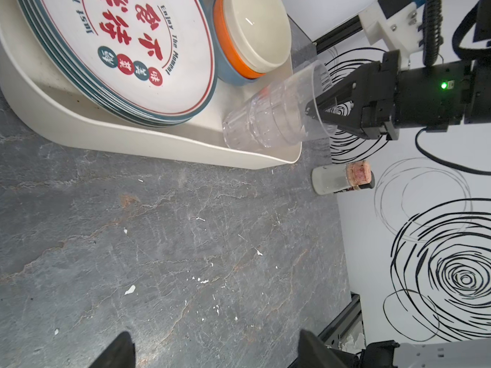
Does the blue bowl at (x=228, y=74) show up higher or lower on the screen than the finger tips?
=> higher
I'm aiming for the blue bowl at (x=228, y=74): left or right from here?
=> right
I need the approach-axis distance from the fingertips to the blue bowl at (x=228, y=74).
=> 32.0 centimetres
